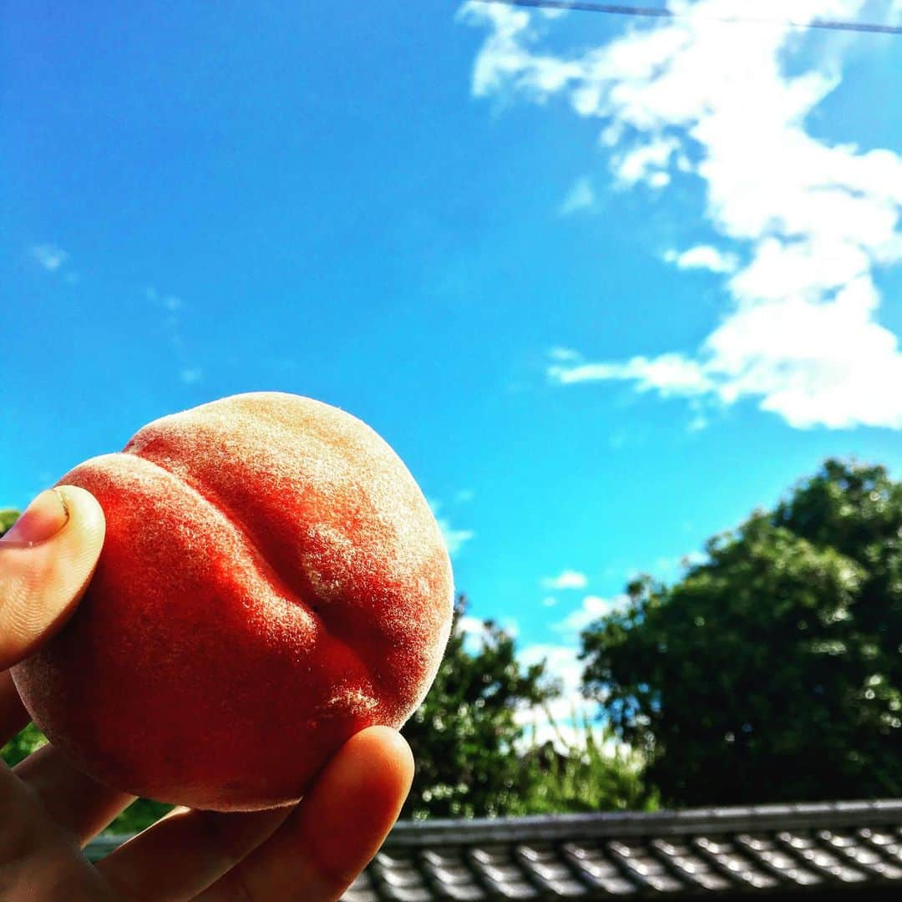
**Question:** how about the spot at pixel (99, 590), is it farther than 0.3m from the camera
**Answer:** No.

